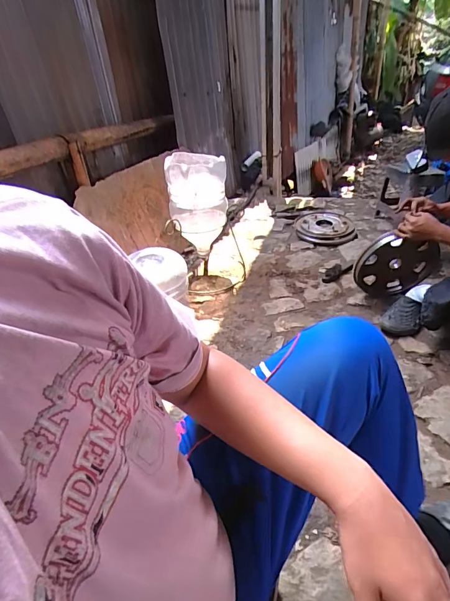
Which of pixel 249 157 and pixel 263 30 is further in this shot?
pixel 249 157

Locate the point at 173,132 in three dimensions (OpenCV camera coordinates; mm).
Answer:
(-273, -884, 2018)

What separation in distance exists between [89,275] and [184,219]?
52.92 inches

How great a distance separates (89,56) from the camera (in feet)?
4.805

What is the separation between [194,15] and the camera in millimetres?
1797

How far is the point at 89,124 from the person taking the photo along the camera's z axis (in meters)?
1.495

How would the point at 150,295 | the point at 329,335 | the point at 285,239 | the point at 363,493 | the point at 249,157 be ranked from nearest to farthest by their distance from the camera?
the point at 150,295 < the point at 363,493 < the point at 329,335 < the point at 285,239 < the point at 249,157

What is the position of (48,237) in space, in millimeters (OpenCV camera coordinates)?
(-113, -40, 246)

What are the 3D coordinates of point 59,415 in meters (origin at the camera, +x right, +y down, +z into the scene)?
(-0.099, 0.069, 0.229)

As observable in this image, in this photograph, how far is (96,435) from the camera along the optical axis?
0.809 ft

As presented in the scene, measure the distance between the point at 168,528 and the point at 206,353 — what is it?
212 millimetres

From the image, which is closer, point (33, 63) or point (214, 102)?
point (33, 63)

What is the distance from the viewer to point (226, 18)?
2.052 meters

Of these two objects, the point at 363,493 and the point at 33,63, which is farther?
the point at 33,63

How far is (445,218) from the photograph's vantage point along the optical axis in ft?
4.884

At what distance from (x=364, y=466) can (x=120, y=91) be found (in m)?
1.818

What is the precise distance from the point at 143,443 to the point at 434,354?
129.7 cm

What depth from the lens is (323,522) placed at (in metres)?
0.904

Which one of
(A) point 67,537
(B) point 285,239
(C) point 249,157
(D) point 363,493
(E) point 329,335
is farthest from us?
(C) point 249,157

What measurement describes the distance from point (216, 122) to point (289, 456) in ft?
7.186

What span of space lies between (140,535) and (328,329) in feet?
1.256

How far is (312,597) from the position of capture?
0.767 metres

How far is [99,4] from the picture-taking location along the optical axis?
148.4 centimetres
